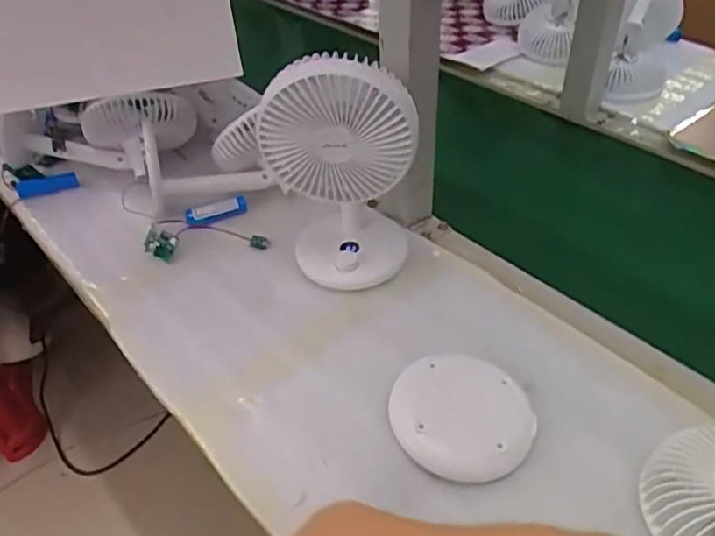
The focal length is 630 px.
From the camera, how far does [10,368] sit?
1507 mm

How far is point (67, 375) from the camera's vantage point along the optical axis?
57.80 inches

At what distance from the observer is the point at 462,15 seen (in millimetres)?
1114

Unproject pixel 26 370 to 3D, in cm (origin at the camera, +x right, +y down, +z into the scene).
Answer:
(-79.0, 24.6, 151.2)

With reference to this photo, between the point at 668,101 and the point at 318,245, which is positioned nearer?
the point at 318,245

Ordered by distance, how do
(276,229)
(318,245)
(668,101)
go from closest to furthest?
(318,245) → (276,229) → (668,101)

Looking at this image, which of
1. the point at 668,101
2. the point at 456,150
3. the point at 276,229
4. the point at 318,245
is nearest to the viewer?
the point at 318,245

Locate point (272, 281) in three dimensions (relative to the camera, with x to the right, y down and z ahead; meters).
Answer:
(-0.087, 0.014, 0.641)

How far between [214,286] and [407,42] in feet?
1.023

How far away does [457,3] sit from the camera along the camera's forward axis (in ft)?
3.783

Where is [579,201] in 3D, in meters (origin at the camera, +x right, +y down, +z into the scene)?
(0.367, -0.111, 1.045)

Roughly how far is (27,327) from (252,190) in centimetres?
104.3

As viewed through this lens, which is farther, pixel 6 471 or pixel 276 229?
pixel 6 471

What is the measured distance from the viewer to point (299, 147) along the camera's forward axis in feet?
1.726

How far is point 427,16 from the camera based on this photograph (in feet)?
1.763

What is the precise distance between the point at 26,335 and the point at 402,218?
115.9cm

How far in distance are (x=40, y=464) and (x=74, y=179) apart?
2.892 feet

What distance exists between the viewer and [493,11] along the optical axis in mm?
1037

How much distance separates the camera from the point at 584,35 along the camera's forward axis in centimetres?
76.0

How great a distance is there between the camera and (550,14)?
928mm

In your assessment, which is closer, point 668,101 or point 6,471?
point 668,101

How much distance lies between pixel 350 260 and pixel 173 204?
251mm

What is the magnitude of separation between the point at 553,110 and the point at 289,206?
16.14 inches
